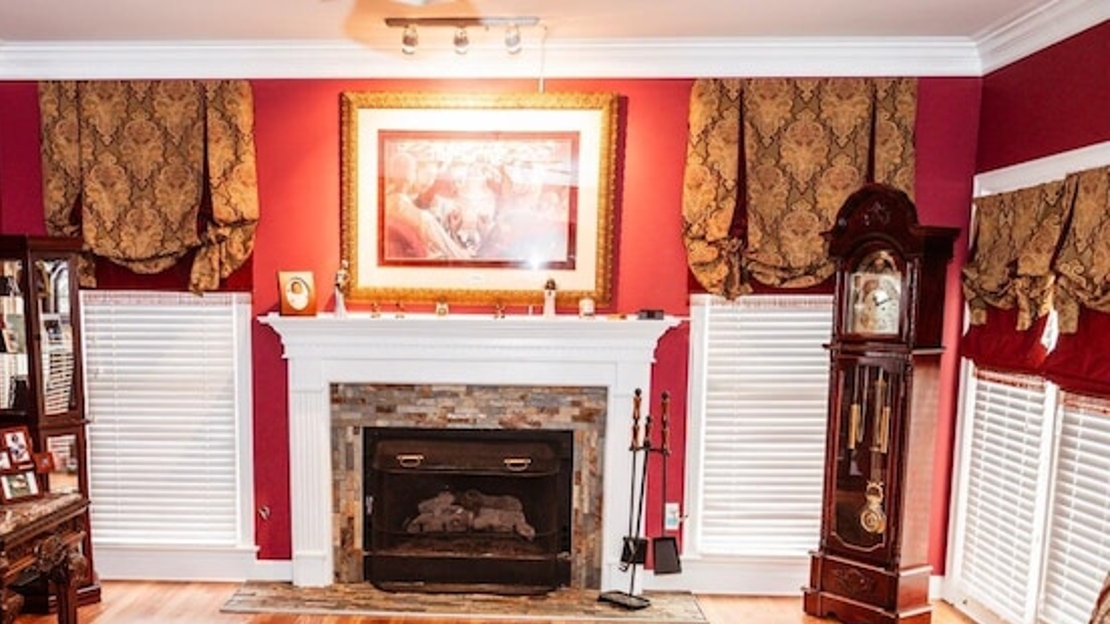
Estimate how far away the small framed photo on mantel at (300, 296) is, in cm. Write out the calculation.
Opposite edges: (297, 270), (297, 316)
Actual span ≈ 23.2 cm
Span in pixels = 316 - 270 = 46 px
Focal length ≈ 950 px
Depth = focal length · actual span / span in pixels = 950 · 23.2 / 46 = 479.1 cm
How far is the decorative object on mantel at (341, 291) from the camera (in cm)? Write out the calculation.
Opposite edges: (342, 260), (341, 316)
Actual span ≈ 28.8 cm
Span in pixels = √((342 - 341)² + (316 - 260)²) = 56 px
Depth = focal length · actual span / span in pixels = 950 · 28.8 / 56 = 488.6 cm
